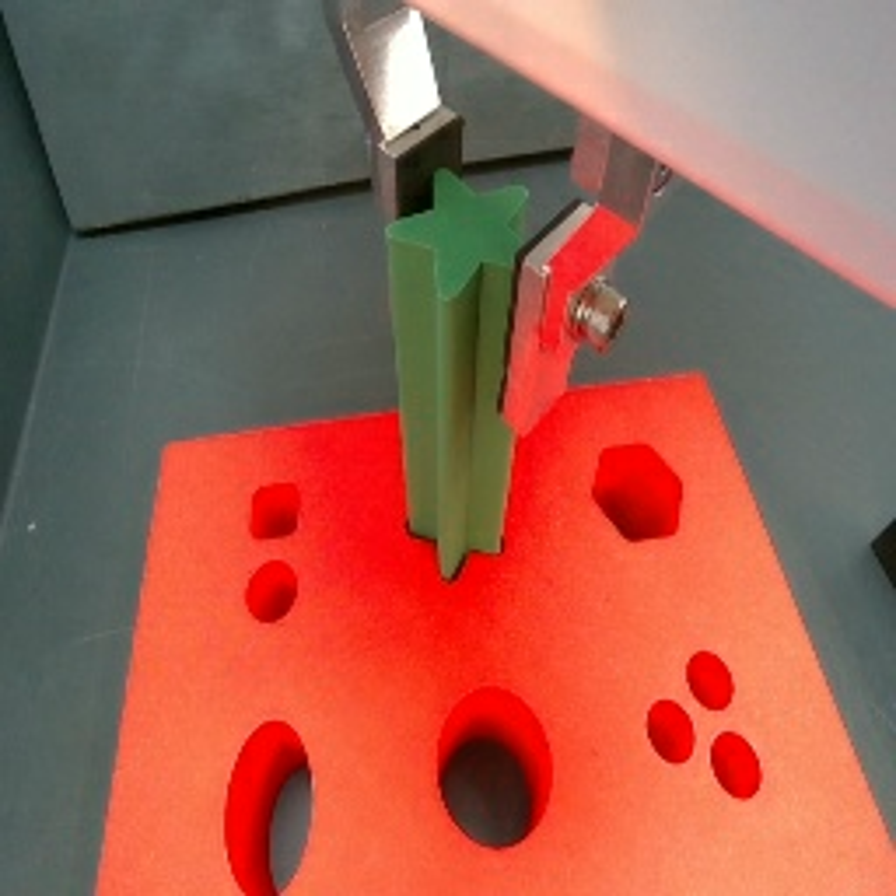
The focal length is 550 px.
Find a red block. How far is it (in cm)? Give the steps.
Location: (638, 642)
Opposite edges: (138, 637), (806, 637)
Size in pixels = 806 - 138 = 668 px
True size ≈ 22.7 cm
Distance = focal length × true size / size in pixels = 550 × 22.7 / 668 = 18.7 cm
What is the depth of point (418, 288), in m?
0.126
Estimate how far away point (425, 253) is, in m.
0.121
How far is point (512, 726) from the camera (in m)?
0.193
